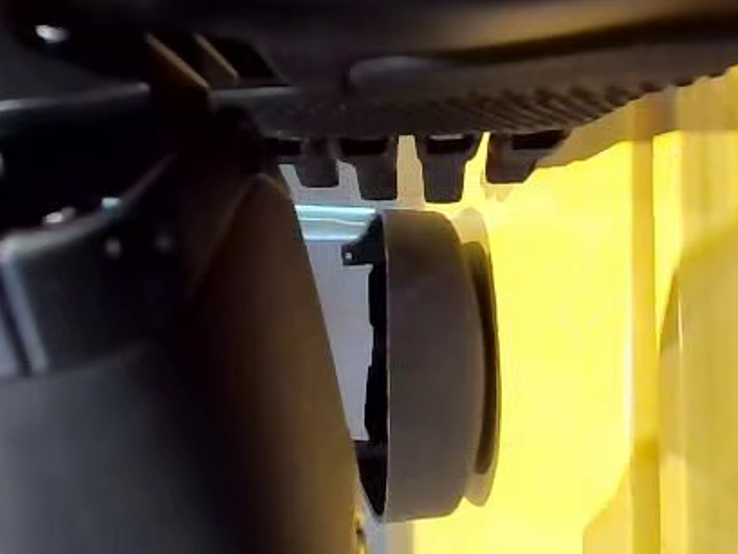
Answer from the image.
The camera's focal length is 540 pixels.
<question>How far away from the viewer does the point at (645, 455) sit (inches)? Answer in a sentence.</question>
<answer>The distance between the camera and the point at (645, 455) comes out to 4.2 inches.</answer>
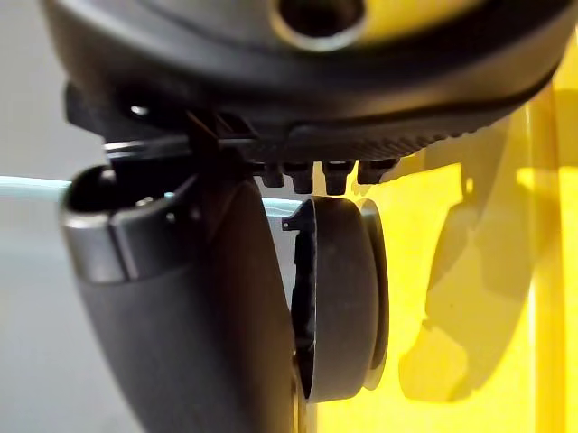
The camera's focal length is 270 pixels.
<question>How far away from the viewer does the point at (224, 346) sit (inches)? Answer in a sentence.</question>
<answer>The distance between the camera and the point at (224, 346) comes out to 2.0 inches.</answer>
